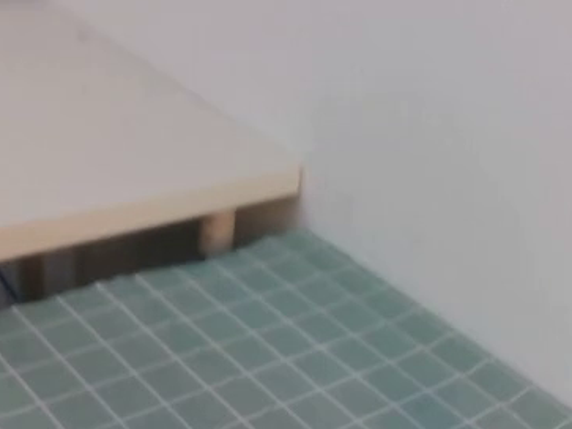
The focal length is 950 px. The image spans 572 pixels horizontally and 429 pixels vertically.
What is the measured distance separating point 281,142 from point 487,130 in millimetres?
273

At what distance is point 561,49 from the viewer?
27.02 inches

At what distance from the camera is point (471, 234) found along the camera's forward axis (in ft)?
2.591

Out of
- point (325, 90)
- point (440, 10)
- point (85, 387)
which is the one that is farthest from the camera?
point (325, 90)

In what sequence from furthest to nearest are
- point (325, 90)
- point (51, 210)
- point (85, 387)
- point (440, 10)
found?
point (325, 90)
point (51, 210)
point (440, 10)
point (85, 387)

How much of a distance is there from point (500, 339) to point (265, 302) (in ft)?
0.668

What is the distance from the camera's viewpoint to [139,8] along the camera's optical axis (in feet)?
3.702

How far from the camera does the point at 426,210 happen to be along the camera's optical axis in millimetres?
827

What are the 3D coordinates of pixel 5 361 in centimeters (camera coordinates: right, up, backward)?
(-21.0, -11.1, -72.1)

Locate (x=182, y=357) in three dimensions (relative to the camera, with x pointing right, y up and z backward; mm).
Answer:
(-82, -112, -745)

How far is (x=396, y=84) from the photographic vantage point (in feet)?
2.706

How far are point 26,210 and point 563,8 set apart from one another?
46.3 centimetres

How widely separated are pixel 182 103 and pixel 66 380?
437 mm

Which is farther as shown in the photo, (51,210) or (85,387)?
(51,210)

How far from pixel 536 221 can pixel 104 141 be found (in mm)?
445

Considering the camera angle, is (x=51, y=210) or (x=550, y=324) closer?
(x=550, y=324)

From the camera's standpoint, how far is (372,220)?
2.896 feet

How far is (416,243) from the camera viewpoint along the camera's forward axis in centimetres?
84.3

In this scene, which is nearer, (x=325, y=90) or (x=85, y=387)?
(x=85, y=387)

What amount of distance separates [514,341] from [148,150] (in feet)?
1.336

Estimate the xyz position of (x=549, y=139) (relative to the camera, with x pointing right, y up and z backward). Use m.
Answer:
(0.196, 0.056, -0.710)

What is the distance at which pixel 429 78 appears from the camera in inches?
31.22

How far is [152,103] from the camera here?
1058mm
